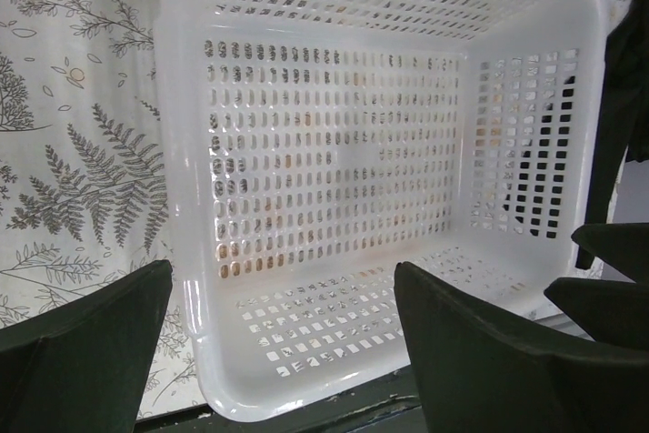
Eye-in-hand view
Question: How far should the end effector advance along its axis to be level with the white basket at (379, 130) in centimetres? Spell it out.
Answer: twenty centimetres

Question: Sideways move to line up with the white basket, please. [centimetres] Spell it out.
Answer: eight centimetres to the right

